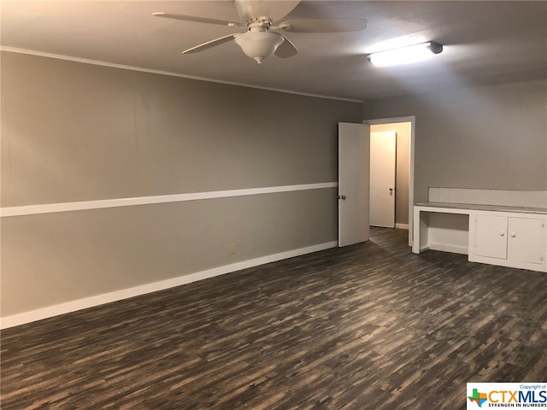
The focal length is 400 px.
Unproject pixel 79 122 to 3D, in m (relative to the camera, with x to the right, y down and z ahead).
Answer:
(-1.91, -0.81, 3.91)

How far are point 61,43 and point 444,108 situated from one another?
16.9ft

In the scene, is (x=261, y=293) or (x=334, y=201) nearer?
(x=261, y=293)

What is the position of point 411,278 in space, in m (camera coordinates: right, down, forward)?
(1.68, 0.90, 4.84)

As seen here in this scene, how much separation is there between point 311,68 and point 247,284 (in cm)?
257

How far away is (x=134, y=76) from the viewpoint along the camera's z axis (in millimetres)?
4246

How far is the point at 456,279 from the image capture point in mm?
4777

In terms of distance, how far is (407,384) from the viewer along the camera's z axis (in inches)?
102

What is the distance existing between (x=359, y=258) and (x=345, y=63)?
9.55 feet

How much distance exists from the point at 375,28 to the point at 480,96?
3450 mm

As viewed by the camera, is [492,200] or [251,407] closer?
[251,407]

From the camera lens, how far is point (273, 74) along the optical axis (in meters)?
4.61

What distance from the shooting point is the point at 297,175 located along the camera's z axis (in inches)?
238

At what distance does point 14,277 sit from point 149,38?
2.44 metres

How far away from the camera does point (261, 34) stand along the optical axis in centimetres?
232

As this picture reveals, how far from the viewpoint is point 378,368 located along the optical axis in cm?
280

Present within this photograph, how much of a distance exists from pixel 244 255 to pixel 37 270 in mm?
2485

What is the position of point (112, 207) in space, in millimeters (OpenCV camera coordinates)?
(-1692, 31, 4168)

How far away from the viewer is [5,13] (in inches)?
103

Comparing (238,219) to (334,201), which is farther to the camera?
(334,201)

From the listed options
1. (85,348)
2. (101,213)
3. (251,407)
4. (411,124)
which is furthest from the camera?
(411,124)

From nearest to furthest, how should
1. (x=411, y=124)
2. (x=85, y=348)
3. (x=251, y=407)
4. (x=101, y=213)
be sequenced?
(x=251, y=407), (x=85, y=348), (x=101, y=213), (x=411, y=124)

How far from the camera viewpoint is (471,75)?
193 inches
